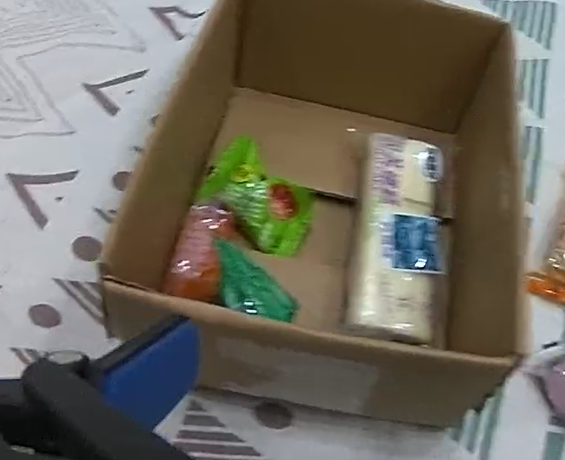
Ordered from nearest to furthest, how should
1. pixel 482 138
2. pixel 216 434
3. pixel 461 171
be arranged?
1. pixel 216 434
2. pixel 482 138
3. pixel 461 171

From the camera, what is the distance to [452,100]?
36.1 cm

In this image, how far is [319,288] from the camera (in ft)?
1.06

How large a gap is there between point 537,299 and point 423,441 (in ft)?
0.36

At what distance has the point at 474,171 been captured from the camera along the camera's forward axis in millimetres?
322

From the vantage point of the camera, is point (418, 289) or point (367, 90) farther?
point (367, 90)

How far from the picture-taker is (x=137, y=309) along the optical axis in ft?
0.71

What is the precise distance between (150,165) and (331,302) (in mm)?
120

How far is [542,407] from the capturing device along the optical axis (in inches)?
11.78

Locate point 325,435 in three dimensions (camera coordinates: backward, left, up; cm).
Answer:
(-28.7, -1.7, -9.6)

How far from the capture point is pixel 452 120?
1.222 feet

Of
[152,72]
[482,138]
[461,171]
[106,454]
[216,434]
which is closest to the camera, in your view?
[106,454]

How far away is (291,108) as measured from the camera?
0.39 meters

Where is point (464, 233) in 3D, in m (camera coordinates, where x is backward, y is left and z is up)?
(-0.312, -0.092, -0.002)

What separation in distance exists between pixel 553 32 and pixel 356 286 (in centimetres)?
31.8

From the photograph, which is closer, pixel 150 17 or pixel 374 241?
pixel 374 241

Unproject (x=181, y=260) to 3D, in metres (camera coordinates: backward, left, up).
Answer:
(-0.290, 0.047, -0.014)

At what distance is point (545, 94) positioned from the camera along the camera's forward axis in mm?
433

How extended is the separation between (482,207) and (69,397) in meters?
0.24

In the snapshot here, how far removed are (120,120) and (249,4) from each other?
10.6 centimetres

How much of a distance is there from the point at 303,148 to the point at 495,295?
0.16m

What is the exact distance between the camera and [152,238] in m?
0.27

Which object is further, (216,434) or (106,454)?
(216,434)
